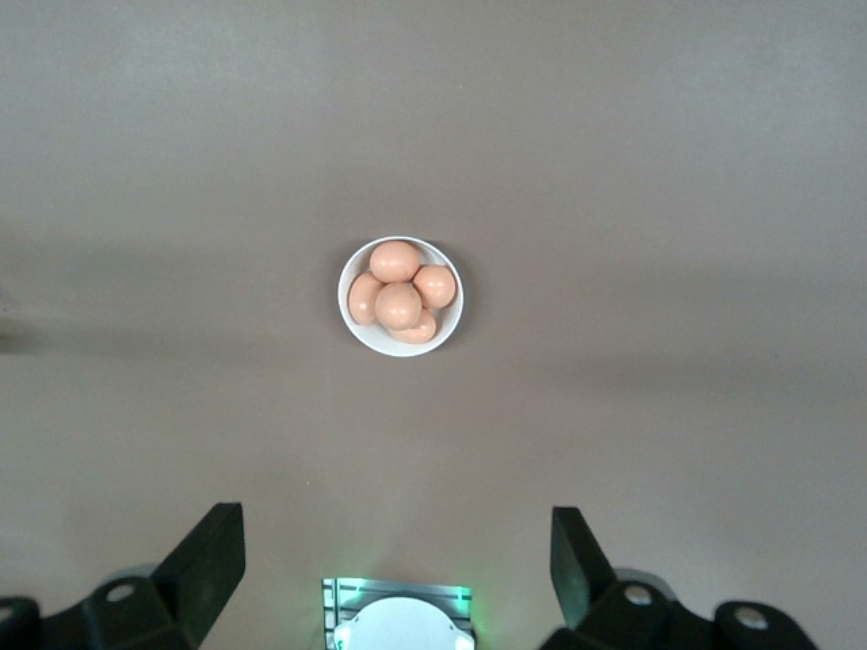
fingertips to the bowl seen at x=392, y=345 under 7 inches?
no
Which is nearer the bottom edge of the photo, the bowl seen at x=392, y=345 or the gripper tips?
the gripper tips
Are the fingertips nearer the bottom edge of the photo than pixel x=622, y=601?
no
